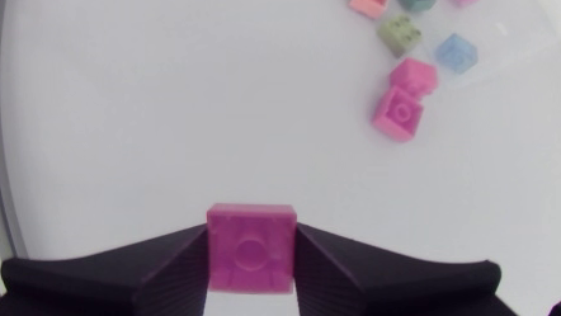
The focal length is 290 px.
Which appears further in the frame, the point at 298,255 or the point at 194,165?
the point at 194,165

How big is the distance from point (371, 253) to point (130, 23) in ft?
0.845

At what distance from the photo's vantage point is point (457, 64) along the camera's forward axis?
23.6cm

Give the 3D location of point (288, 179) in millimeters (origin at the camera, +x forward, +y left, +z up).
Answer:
(208, -6, -16)

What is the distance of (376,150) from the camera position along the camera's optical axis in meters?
0.223

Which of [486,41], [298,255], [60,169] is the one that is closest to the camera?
[298,255]

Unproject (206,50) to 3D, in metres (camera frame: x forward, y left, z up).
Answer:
(0.218, 0.059, 0.088)

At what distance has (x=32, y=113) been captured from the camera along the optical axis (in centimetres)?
18.4

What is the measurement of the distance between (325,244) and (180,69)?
0.189 meters

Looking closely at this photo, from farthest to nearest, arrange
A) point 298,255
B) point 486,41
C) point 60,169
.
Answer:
point 486,41
point 60,169
point 298,255

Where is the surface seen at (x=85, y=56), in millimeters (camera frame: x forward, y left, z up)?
(201, 170, 90)

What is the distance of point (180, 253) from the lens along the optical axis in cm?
6.5

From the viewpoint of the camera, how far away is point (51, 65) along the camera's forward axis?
0.638 feet

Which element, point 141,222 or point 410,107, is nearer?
point 141,222

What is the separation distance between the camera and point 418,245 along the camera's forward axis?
21.4 cm

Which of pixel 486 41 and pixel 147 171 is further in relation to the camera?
pixel 486 41

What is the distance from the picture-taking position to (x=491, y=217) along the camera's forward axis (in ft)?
0.759

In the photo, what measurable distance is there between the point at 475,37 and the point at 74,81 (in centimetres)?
43.3

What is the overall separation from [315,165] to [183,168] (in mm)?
96

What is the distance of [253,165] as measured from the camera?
0.676 feet

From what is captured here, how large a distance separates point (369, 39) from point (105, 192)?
0.259 m

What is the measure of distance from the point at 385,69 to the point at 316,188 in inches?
4.94

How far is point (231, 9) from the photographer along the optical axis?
0.228 m
